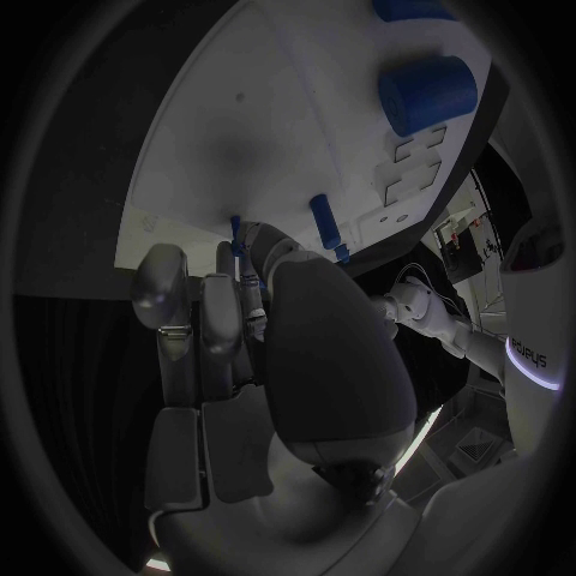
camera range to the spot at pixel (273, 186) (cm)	10.4
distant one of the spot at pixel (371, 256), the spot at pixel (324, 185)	spot at pixel (371, 256)
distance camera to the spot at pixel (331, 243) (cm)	12.3
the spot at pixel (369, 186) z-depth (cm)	14.9
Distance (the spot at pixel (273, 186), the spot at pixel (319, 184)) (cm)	3.7
